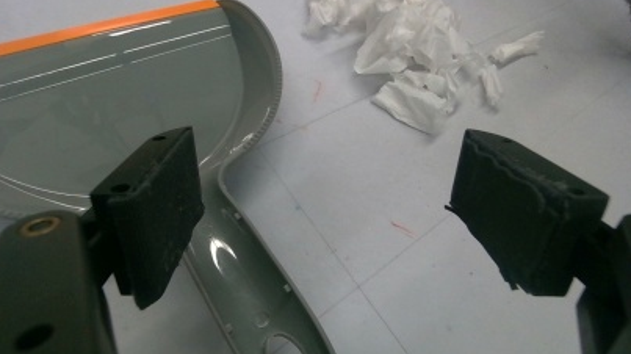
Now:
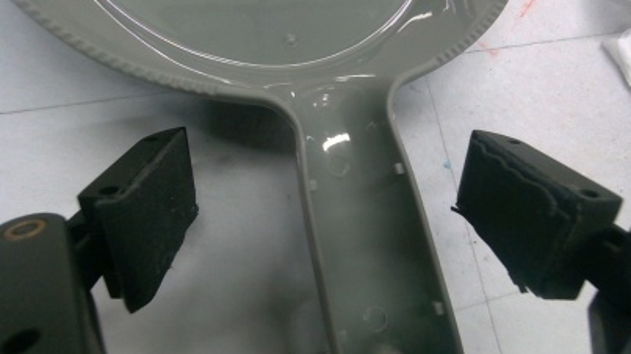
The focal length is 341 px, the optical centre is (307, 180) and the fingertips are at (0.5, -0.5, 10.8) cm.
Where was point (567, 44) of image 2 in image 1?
[349, 108]
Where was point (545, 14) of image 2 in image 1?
[329, 96]
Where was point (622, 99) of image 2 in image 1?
[396, 128]
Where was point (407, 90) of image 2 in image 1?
[253, 169]
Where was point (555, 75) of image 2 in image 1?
[349, 128]
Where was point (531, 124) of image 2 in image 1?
[345, 162]
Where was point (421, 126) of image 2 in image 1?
[271, 187]
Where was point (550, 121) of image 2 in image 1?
[356, 155]
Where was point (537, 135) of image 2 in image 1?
[352, 167]
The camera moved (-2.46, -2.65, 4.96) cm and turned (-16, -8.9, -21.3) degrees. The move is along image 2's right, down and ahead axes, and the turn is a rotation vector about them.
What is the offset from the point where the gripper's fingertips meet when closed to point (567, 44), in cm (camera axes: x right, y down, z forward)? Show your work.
In image 1: (349, 108)
Lens distortion: small
Without the rotation = (349, 108) rotated by (16, 8.9, 21.3) degrees = (457, 31)
Parallax in x = 457 − 567 = -110 px
Pixels from centre = 457 − 307 = 150 px
Depth = (focal length × move right − pixels from centre × move ahead) ÷ parallax = (341 × (-2.46) − 150 × 4.96) ÷ (-110) = (-838.86 − 744) ÷ (-110) = -1582.86 ÷ (-110) = 14.4 cm
Right of the camera = (x − centre x) × depth ÷ focal length = (567 − 307) × 14.4 ÷ 341 = 11.0 cm
Down from the camera = (y − centre y) × depth ÷ focal length = (44 − 180) × 14.4 ÷ 341 = -5.7 cm
From the fingertips = (right, down, depth) − fingertips = (11.0, -5.7, 14.4) − (0.5, -0.5, 10.8) = (10.5, -5.2, 3.6) cm
If I closed now, would that point be between the fingertips? no
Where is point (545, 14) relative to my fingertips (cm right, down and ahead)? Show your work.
In image 1: (329, 96)
Lens distortion: small
Without the rotation = (329, 96) rotated by (16, 8.9, 21.3) degrees = (441, 9)
Parallax in x = 441 − 545 = -104 px
Pixels from centre = 441 − 307 = 134 px
Depth = (focal length × move right − pixels from centre × move ahead) ÷ parallax = (341 × (-2.46) − 134 × 4.96) ÷ (-104) = (-838.86 − 664.64) ÷ (-104) = -1503.5 ÷ (-104) = 14.5 cm
Right of the camera ≈ 10.3 cm
Down from the camera ≈ -7.1 cm
From the fingertips = (right, down, depth) − fingertips = (10.3, -7.1, 14.5) − (0.5, -0.5, 10.8) = (9.8, -6.6, 3.7) cm
If I closed now, would that point be between the fingertips? no
